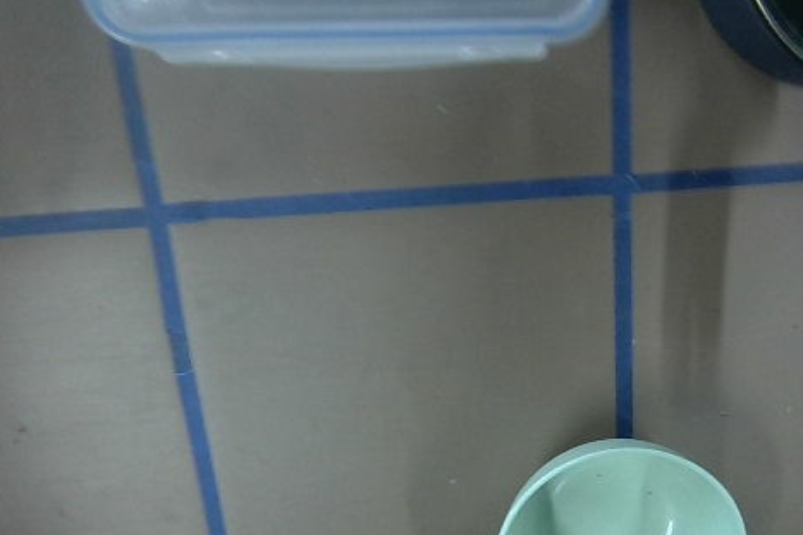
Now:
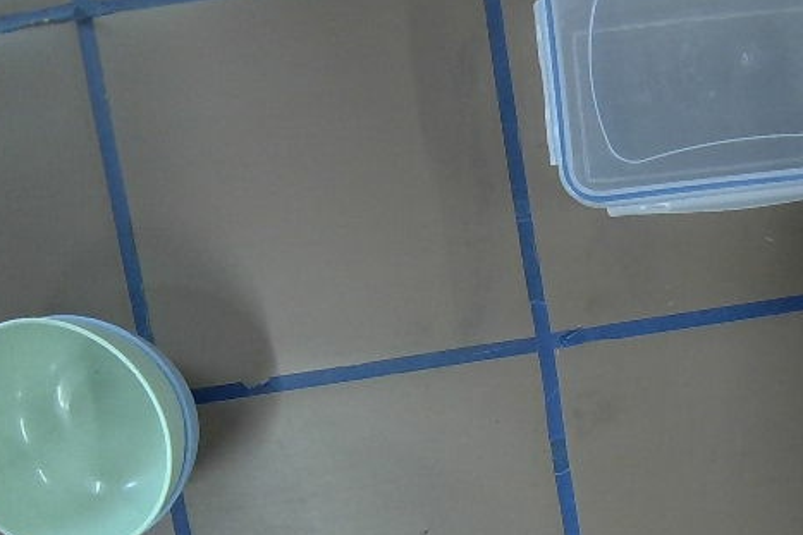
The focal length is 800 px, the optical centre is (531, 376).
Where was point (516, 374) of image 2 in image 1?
[122, 251]
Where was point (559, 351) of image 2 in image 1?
[176, 228]
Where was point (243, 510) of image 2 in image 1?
out of view
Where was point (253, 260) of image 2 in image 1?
out of view
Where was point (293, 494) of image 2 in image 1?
out of view
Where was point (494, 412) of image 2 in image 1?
[97, 295]
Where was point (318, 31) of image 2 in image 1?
out of view
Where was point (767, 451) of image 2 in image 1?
[434, 367]
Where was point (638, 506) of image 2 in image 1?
[280, 418]
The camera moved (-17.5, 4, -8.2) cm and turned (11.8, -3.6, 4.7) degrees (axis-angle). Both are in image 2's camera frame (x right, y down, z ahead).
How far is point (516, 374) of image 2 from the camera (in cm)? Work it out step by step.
Match in image 1: (122, 251)
Lens distortion: small
Without the rotation = (122, 251) rotated by (-11.8, 3.6, -4.7) degrees = (184, 449)
Disparity in x = 184 - 516 = -332 px
Pixels from centre = 184 - 531 = -347 px
Depth = (focal length × move right - pixels from centre × move ahead) / disparity = (800 × (-17.5) - (-347) × (-8.2)) / (-332) = (-14000 - 2845.4) / (-332) = -16845.4 / (-332) = 50.7 cm
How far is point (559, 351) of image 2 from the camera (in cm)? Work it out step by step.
Match in image 1: (176, 228)
Lens distortion: small
Without the rotation = (176, 228) rotated by (-11.8, 3.6, -4.7) degrees = (235, 422)
Disparity in x = 235 - 559 = -324 px
Pixels from centre = 235 - 531 = -296 px
Depth = (focal length × move right - pixels from centre × move ahead) / disparity = (800 × (-17.5) - (-296) × (-8.2)) / (-324) = (-14000 - 2427.2) / (-324) = -16427.2 / (-324) = 50.7 cm
